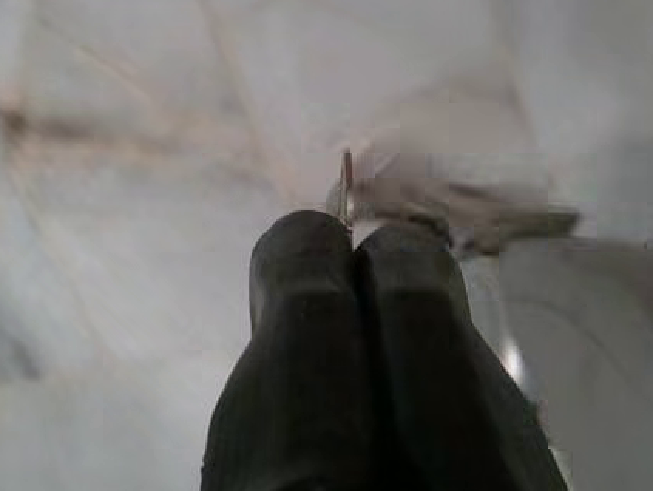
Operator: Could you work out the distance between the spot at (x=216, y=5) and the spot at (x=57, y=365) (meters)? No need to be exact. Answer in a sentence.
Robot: My estimate is 0.39 meters.
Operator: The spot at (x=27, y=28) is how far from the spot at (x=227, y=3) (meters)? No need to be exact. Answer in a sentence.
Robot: The distance is about 0.20 meters.
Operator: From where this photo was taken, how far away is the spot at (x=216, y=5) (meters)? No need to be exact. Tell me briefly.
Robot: Roughly 0.58 meters from the viewpoint.
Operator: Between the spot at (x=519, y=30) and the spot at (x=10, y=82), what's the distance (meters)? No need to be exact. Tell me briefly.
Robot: roughly 0.50 meters
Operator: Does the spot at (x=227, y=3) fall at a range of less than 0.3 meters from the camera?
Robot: no
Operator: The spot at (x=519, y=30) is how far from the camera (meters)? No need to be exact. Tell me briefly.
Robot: Looks like 0.59 meters.
